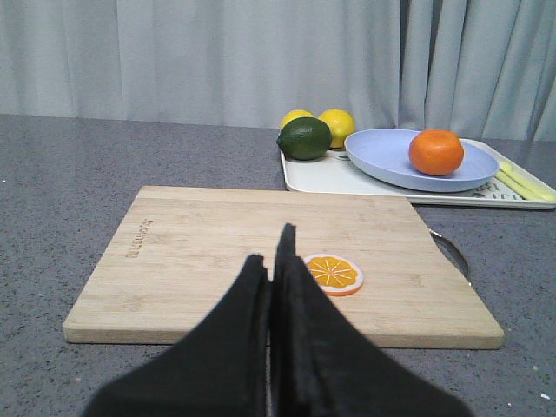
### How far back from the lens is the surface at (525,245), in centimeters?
48.6

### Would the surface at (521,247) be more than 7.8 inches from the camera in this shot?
yes

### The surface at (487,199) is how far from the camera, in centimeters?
56.2

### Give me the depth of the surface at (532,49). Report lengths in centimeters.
81.7

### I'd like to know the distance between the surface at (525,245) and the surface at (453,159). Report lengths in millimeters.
161

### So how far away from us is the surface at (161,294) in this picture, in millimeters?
346

